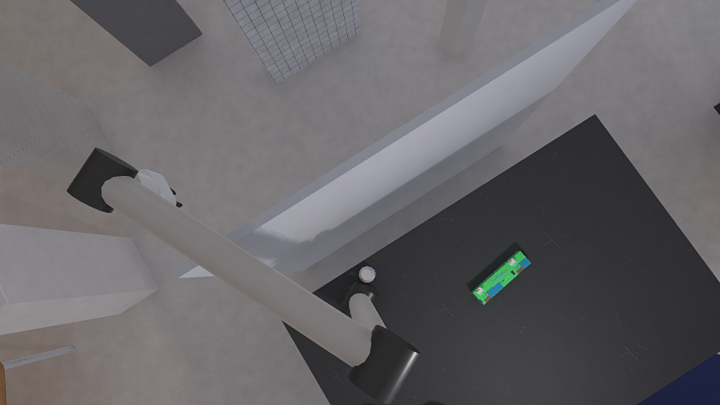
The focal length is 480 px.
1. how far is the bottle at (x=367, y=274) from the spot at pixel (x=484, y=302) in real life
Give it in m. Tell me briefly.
roughly 0.3m
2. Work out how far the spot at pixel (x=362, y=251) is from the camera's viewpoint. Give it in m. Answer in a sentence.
The spot at pixel (x=362, y=251) sits about 2.3m away.
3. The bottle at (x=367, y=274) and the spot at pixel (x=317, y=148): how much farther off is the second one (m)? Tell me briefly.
Close to 1.0m.
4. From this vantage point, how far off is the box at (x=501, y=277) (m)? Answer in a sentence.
The depth is 1.4m.
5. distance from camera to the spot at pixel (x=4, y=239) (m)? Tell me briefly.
1.5m, roughly.
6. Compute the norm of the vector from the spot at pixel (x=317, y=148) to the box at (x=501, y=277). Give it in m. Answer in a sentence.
They're about 1.3m apart.
